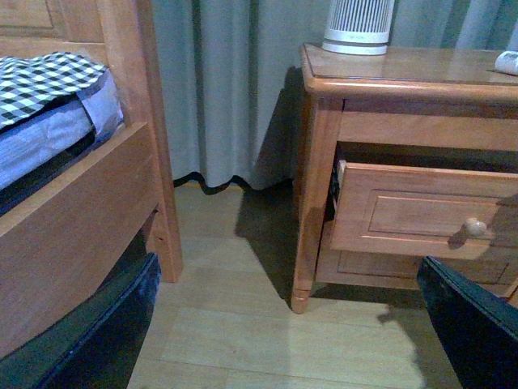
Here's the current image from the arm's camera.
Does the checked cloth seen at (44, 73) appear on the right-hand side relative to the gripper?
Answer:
no
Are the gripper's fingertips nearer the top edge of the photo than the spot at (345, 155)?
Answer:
No.
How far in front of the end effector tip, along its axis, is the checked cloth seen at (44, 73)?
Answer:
Roughly 12.5 in.
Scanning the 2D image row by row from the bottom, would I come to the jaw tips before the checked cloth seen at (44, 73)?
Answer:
Yes.
